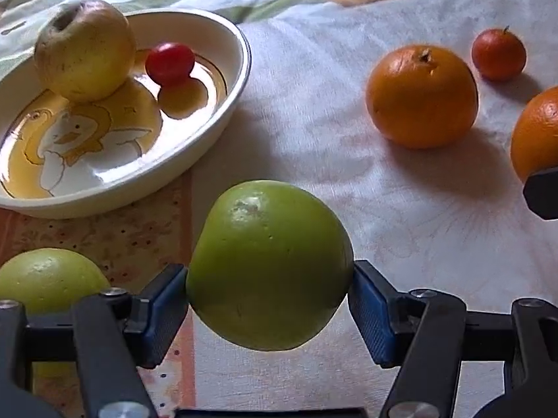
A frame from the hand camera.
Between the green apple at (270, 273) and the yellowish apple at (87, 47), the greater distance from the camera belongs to the yellowish apple.
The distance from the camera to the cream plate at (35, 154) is 297 millimeters.
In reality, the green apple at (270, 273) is 43 millimeters wide.
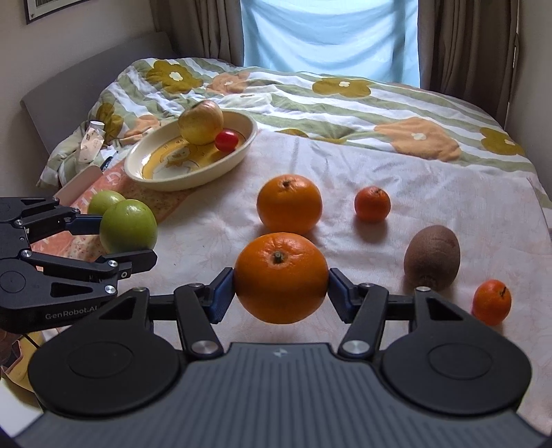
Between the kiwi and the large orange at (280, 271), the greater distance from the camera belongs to the kiwi.
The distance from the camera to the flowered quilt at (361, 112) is 832 millimeters.
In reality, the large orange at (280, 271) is 47 millimeters wide.
